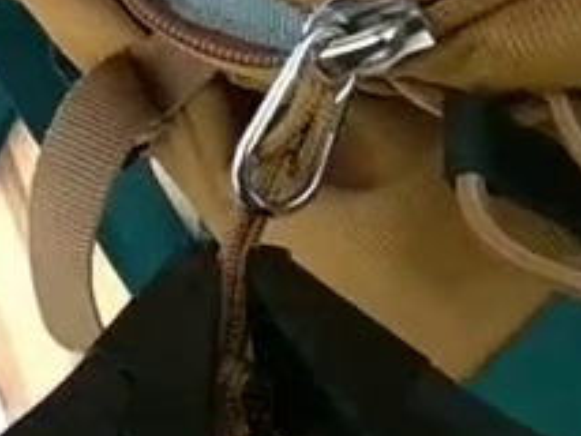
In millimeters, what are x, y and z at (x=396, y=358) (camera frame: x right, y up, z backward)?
(8, -12, -78)

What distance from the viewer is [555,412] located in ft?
0.624

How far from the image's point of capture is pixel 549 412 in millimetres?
190

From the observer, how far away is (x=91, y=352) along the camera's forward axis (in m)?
0.074

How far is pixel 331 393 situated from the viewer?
71 mm

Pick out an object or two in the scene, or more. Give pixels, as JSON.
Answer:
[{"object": "thin tan cord", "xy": [238, 358]}]

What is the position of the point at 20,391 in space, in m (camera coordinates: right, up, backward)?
(-0.105, -0.067, -0.335)

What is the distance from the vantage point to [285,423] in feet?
0.272

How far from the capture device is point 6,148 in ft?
1.078

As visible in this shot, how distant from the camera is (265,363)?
0.088 m

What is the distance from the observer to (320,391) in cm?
7.2
